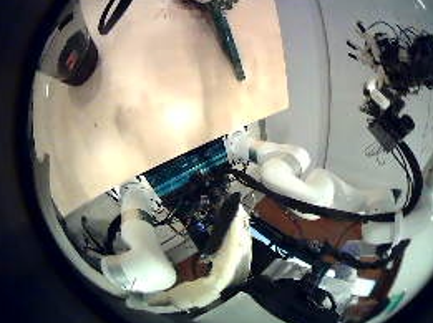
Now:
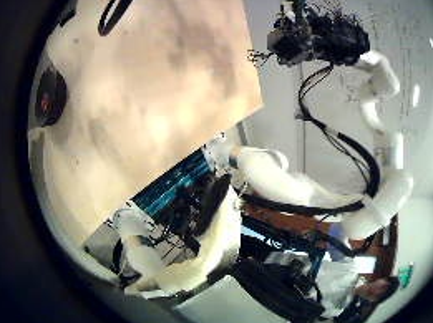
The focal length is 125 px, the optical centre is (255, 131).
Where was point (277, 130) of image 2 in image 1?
[299, 135]
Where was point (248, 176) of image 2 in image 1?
[266, 173]
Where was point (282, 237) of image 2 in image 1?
[289, 245]
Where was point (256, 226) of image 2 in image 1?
[263, 229]
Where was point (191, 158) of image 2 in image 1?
[211, 145]
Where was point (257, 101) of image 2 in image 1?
[284, 102]
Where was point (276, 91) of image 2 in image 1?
[301, 96]
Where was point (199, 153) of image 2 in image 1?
[220, 142]
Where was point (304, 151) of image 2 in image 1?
[324, 161]
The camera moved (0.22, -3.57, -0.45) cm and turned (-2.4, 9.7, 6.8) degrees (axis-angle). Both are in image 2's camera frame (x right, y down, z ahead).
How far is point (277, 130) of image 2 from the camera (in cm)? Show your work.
In image 1: (299, 135)
Lens distortion: small
Without the rotation = (299, 135) rotated by (2.4, -9.7, -6.8) degrees = (276, 126)
Shift in y = 126 - 130 = -4 px, too small to triangulate
Depth ≈ 131.9 cm
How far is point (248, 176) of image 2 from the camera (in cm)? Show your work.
In image 1: (266, 173)
Lens distortion: small
Without the rotation = (266, 173) rotated by (2.4, -9.7, -6.8) degrees = (249, 167)
Shift in y = 167 - 176 = -9 px, too small to triangulate
Depth ≈ 33.3 cm
